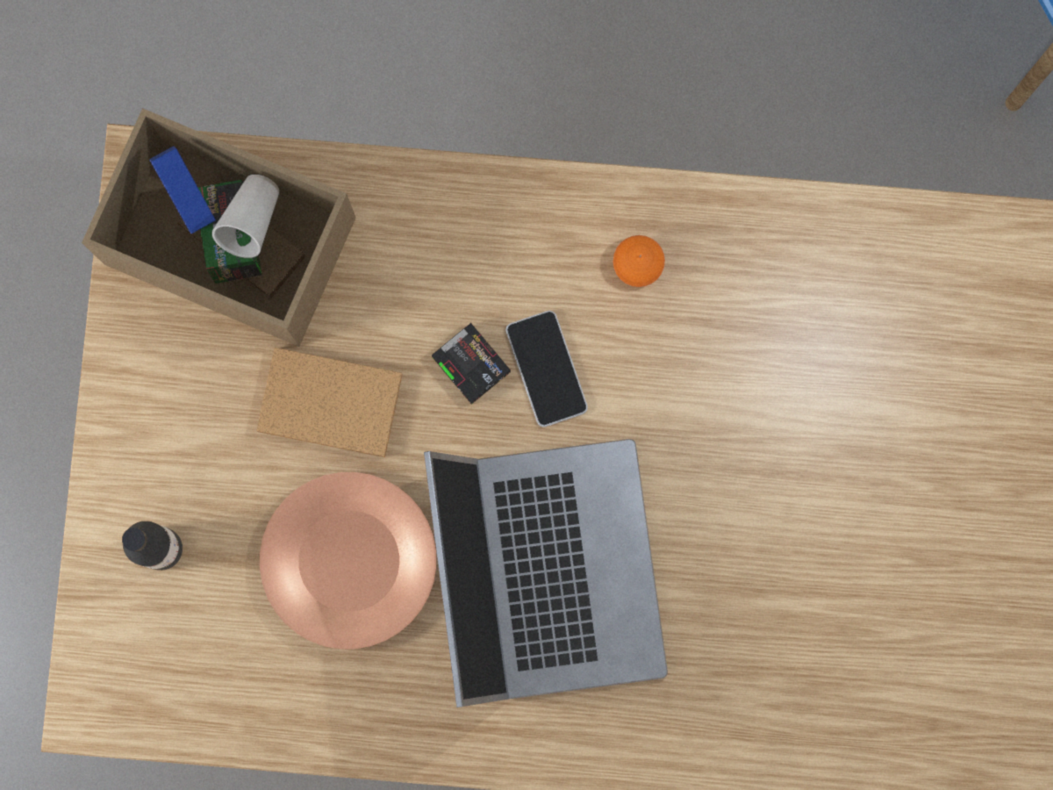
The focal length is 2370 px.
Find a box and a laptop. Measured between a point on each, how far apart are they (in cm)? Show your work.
Box: pixel (329, 402), depth ≈ 329.1 cm
Laptop: pixel (545, 570), depth ≈ 327.1 cm
Gap in the image plane ≈ 38.0 cm
Depth gap = 329.1 - 327.1 = 2.0 cm
Straight-line distance = √(gap in the image plane² + depth gap²) = √(38.0² + 2.0²) = 38.1 cm
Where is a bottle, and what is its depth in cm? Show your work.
Pixel: (152, 545)
Edge pixels: (143, 566), (160, 525)
Span in pixels = √((160 - 143)² + (566 - 525)²) = 44 px
Real span ≈ 5.8 cm
Depth = focal length × real span / span in pixels = 2370 × 5.8 / 44 = 312.4 cm
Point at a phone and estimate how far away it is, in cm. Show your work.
Pixel: (547, 369)
Edge pixels: (528, 316), (564, 419)
Span in pixels = √((564 - 528)² + (419 - 316)²) = 109 px
Real span ≈ 15.3 cm
Depth = focal length × real span / span in pixels = 2370 × 15.3 / 109 = 332.7 cm
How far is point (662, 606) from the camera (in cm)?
327.7
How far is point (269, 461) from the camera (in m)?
3.30
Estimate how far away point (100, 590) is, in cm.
328.1
